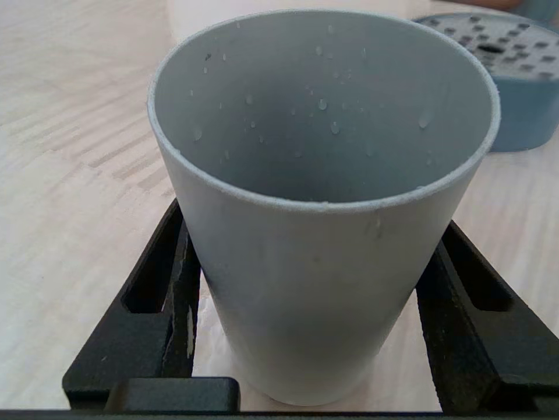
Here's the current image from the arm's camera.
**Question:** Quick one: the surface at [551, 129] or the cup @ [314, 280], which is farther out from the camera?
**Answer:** surface at [551, 129]

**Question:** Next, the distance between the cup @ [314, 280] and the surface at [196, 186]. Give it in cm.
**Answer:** 2.9

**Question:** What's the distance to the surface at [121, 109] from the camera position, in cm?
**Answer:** 32.5

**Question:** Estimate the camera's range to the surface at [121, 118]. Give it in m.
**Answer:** 0.313

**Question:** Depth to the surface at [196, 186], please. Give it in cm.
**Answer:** 7.0

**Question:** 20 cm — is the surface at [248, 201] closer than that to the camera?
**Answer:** Yes

